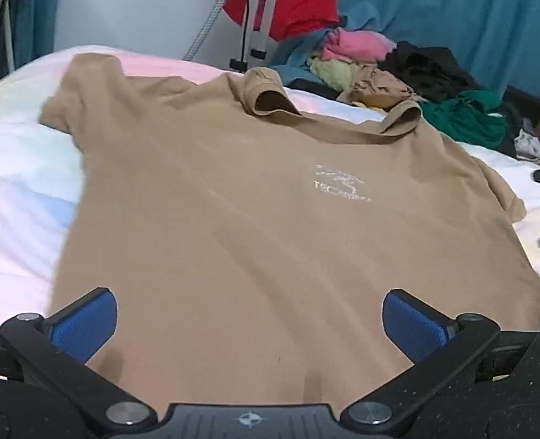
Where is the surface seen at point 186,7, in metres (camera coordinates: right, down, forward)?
(-0.336, -0.860, 1.515)

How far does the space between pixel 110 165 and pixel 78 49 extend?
35.1 cm

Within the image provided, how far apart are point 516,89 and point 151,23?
1.636m

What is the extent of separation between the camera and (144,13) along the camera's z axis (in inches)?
60.08

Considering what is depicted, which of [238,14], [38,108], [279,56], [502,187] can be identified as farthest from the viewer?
[279,56]

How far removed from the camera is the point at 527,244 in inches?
17.64

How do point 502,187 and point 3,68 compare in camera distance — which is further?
point 3,68

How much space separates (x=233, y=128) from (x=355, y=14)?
1.225m

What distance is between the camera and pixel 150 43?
159.1 centimetres

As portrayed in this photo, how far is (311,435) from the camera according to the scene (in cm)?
5.8

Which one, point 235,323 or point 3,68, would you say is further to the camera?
point 3,68

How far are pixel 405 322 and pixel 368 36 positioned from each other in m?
1.464

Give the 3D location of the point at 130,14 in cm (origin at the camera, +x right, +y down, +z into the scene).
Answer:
(-58.5, -85.8, 152.8)

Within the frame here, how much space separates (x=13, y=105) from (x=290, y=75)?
1.095 metres

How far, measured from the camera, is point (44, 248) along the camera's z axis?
0.874 ft

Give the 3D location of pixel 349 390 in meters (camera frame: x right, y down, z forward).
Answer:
(0.049, 0.105, 0.236)

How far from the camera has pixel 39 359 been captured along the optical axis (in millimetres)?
73

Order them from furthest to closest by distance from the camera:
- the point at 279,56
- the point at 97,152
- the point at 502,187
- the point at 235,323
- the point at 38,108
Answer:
the point at 279,56 > the point at 502,187 > the point at 38,108 > the point at 97,152 > the point at 235,323

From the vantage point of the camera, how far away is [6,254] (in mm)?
250

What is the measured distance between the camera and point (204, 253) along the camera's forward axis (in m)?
0.300

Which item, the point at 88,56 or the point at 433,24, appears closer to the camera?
the point at 88,56

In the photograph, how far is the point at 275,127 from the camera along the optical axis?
0.494 meters

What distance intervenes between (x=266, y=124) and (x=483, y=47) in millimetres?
1484
